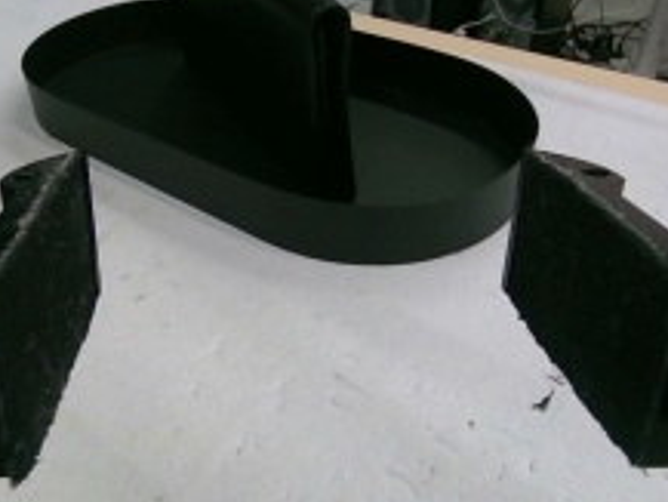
### Work out how far the tray near column 414, row 232 is from the camera's viewpoint. Roughly is fine. Write numbers in words.
two hundred sixty-eight millimetres

### How far from the camera would you say pixel column 192, row 192 is? Roughly is fine. Write numbers in words.
two hundred ninety-eight millimetres

### Is pixel column 537, row 84 at a shallower depth than pixel column 223, row 355? (yes/no)
no

### how far is it pixel column 158, row 238 to the tray near column 414, row 232
Roughly is fine. Write numbers in words.
one hundred nine millimetres

### Estimate how far from the lens pixel column 220, row 251 is. Roughly is fine. Write numbers in words.
two hundred eighty-one millimetres

### How far does pixel column 158, row 238 lie from the point of view of this shot? Roughly is fine. Write numbers in words.
two hundred eighty-six millimetres

### Checking: how far is pixel column 318, row 257 from my camera right now? Roughly is fine. Write numbers in words.
two hundred seventy-eight millimetres

